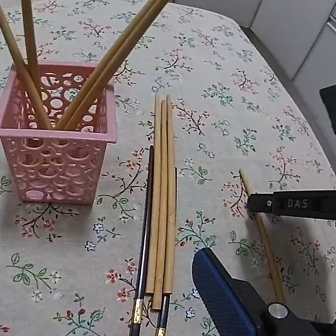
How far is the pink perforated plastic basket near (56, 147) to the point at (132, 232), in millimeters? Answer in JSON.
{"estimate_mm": 107}

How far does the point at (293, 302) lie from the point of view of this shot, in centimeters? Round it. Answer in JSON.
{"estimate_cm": 24}

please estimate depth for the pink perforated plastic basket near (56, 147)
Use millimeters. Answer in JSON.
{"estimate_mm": 165}

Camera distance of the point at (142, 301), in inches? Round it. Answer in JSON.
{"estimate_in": 8}

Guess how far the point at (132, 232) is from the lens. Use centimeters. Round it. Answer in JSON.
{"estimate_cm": 24}

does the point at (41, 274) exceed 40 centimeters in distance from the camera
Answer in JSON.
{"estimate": false}

